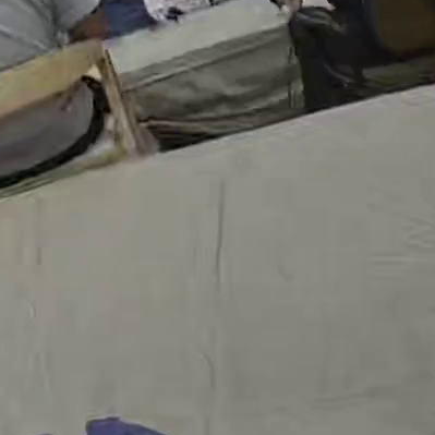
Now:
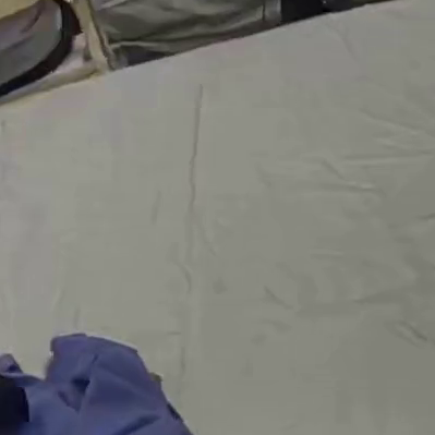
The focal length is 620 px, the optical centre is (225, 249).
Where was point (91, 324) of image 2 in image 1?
[122, 409]
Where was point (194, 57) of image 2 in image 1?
[219, 145]
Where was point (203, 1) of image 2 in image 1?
[228, 81]
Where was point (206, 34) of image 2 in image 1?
[231, 114]
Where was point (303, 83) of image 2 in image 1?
[321, 176]
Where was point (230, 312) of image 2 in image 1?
[251, 400]
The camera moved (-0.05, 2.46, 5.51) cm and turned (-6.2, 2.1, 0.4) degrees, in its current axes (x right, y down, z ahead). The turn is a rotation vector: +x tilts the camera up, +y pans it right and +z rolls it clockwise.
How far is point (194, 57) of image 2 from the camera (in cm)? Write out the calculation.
In image 1: (219, 145)
Lens distortion: too large to triangulate
Depth: about 107.5 cm
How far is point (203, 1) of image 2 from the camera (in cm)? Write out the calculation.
In image 1: (228, 81)
Lens distortion: too large to triangulate
Depth: about 209.4 cm
